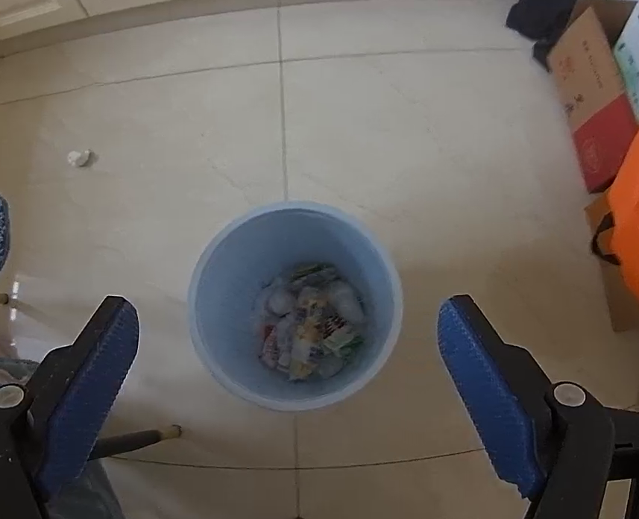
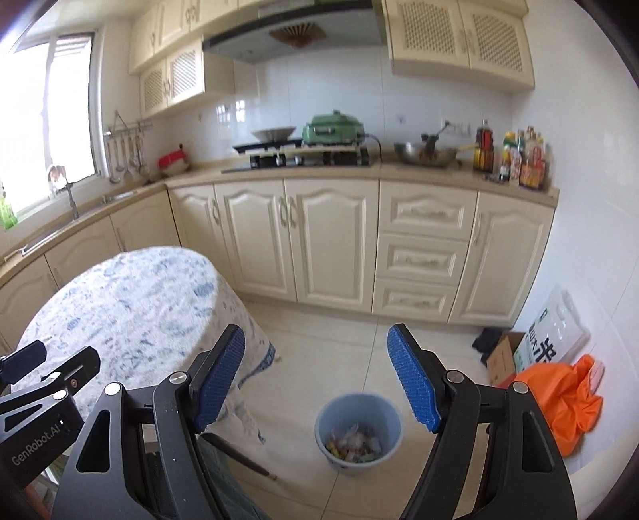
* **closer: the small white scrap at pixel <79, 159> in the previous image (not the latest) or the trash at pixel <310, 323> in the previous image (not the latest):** The trash.
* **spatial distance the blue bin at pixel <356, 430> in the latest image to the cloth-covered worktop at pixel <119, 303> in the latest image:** 817 mm.
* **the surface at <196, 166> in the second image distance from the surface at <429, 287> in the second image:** 1906 mm.
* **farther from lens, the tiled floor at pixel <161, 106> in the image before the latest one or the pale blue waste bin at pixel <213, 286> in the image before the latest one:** The tiled floor.
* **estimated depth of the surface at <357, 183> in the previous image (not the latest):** 821 mm.
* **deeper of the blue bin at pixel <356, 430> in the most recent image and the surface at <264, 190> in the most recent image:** The surface at <264, 190> in the most recent image.
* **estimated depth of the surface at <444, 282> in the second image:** 991 mm.
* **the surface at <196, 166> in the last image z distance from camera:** 1780 mm.
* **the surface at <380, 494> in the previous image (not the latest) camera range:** 692 mm.
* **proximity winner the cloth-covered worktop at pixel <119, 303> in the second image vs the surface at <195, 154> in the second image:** The cloth-covered worktop at pixel <119, 303> in the second image.
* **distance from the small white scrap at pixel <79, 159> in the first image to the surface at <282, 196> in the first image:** 437 mm.
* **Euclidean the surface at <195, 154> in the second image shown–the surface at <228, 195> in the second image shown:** 976 mm.
